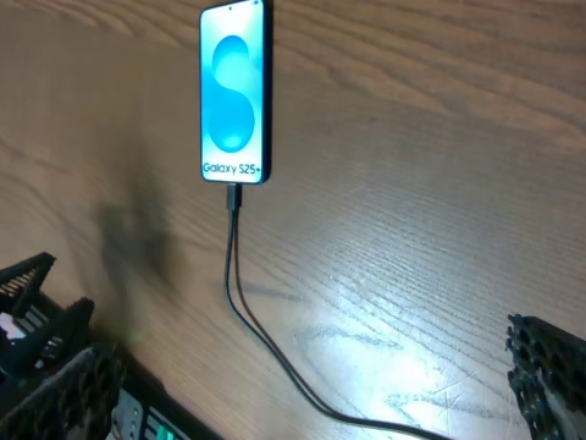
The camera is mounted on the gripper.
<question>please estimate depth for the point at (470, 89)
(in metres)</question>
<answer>around 0.263 m</answer>
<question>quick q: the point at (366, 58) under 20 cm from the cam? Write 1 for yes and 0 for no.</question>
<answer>0</answer>
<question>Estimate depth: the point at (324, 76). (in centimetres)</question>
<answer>around 31.5 cm</answer>
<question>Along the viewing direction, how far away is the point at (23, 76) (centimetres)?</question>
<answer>around 53.8 cm</answer>
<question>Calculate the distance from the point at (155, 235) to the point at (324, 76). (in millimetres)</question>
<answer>around 254 mm</answer>
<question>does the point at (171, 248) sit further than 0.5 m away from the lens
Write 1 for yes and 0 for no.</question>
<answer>0</answer>
